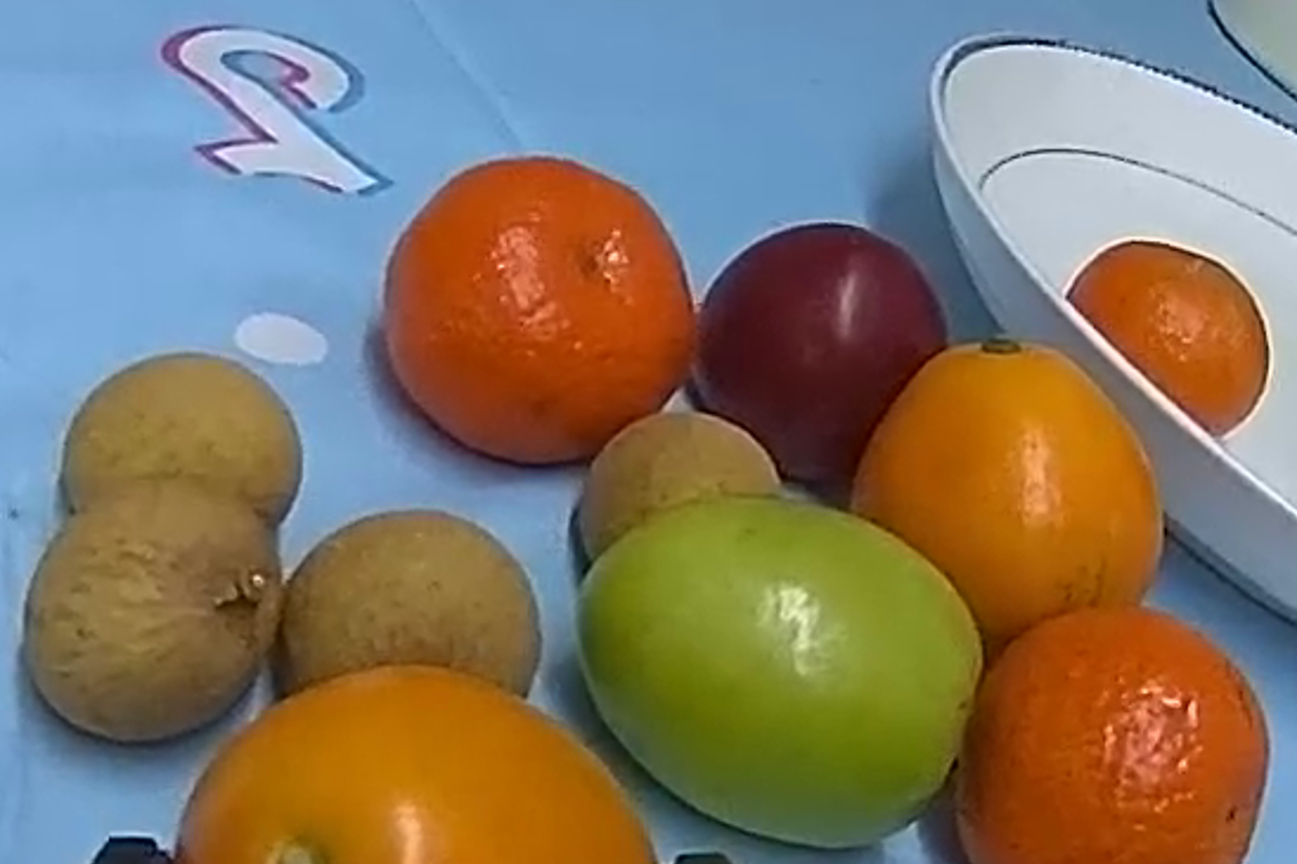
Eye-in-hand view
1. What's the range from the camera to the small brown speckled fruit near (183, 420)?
19.6 cm.
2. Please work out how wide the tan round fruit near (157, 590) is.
2.5 cm.
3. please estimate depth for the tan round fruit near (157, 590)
17.2 cm.
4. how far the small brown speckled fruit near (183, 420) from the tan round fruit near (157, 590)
3.0 cm.
